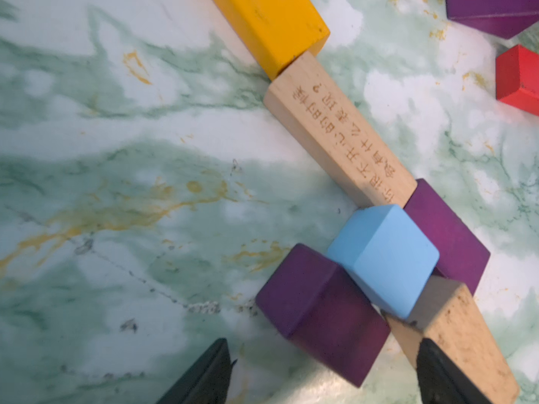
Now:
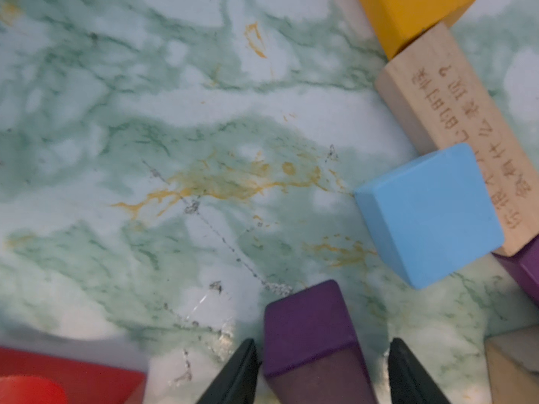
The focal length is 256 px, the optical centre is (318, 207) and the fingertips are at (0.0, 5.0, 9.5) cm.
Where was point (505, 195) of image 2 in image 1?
[379, 178]
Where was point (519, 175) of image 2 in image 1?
[385, 161]
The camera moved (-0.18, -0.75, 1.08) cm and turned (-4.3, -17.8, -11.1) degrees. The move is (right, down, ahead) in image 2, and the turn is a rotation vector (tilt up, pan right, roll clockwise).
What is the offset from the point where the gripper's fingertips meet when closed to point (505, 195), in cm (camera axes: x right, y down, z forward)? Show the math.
Match in image 1: (379, 178)
Lens distortion: small
Without the rotation = (379, 178) rotated by (4.3, 17.8, 11.1) degrees = (481, 176)
Shift in x = 481 - 505 = -24 px
Pixels from centre = 481 - 318 = 163 px
Depth = (focal length · move right - pixels from centre · move ahead) / shift = (256 · (-0.18) - 163 · 1.08) / (-24) = (-46.08 - 176.04) / (-24) = -222.12 / (-24) = 9.3 cm
Right of the camera = (x - centre x) · depth / focal length = (505 - 318) · 9.3 / 256 = 6.8 cm
Down from the camera = (y - centre y) · depth / focal length = (195 - 207) · 9.3 / 256 = -0.4 cm
From the fingertips = (right, down, depth) - fingertips = (6.8, -0.4, 9.3) - (0.0, 5.0, 9.5) = (6.8, -5.4, -0.2) cm
Between the fingers? no
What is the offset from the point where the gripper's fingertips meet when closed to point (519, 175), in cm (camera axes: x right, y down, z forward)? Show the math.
Match in image 1: (385, 161)
Lens distortion: small
Without the rotation = (385, 161) rotated by (4.3, 17.8, 11.1) degrees = (494, 157)
Shift in x = 494 - 519 = -25 px
Pixels from centre = 494 - 318 = 176 px
Depth = (focal length · move right - pixels from centre · move ahead) / shift = (256 · (-0.18) - 176 · 1.08) / (-25) = (-46.08 - 190.08) / (-25) = -236.16 / (-25) = 9.4 cm
Right of the camera = (x - centre x) · depth / focal length = (519 - 318) · 9.4 / 256 = 7.4 cm
Down from the camera = (y - centre y) · depth / focal length = (175 - 207) · 9.4 / 256 = -1.2 cm
From the fingertips = (right, down, depth) - fingertips = (7.4, -1.2, 9.4) - (0.0, 5.0, 9.5) = (7.4, -6.2, -0.1) cm
Between the fingers? no
